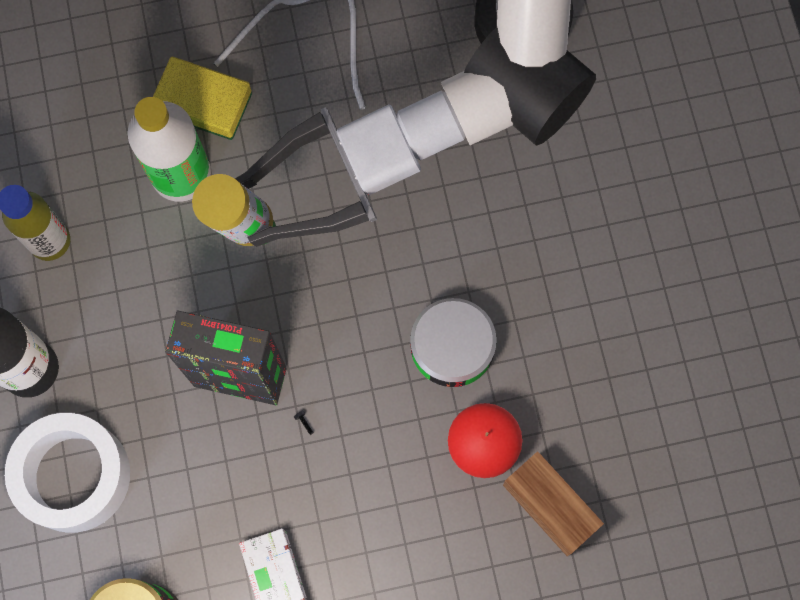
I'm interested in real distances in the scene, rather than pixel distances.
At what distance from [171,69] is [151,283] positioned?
0.744ft

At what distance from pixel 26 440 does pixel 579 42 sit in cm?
70.3

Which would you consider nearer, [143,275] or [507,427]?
[507,427]

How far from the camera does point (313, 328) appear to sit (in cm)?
139.1

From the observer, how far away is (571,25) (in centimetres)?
147.2

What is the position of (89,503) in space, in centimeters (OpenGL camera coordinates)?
(-29.5, -19.3, -130.2)

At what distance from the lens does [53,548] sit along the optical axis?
4.394 ft

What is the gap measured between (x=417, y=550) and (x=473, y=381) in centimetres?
17.5

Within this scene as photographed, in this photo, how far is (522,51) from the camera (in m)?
1.139

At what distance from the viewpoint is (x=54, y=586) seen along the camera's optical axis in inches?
52.36

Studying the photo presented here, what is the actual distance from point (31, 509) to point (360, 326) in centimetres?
36.5

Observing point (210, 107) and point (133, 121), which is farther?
point (210, 107)

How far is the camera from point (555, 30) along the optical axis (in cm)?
113.1

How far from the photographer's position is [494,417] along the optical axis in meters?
1.303

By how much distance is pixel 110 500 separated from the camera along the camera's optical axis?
51.39 inches

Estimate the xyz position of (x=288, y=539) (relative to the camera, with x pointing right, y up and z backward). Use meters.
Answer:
(-0.109, -0.233, -1.336)
